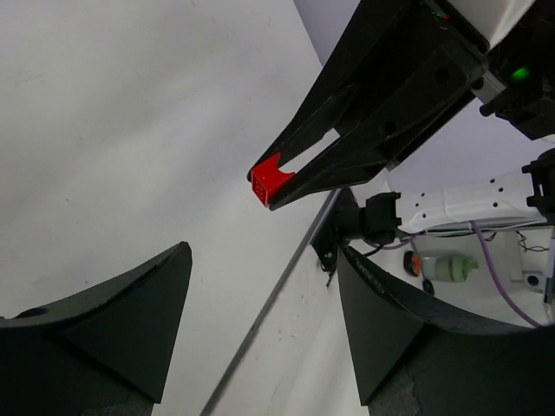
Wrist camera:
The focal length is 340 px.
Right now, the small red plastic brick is 5 centimetres from the gripper tips.
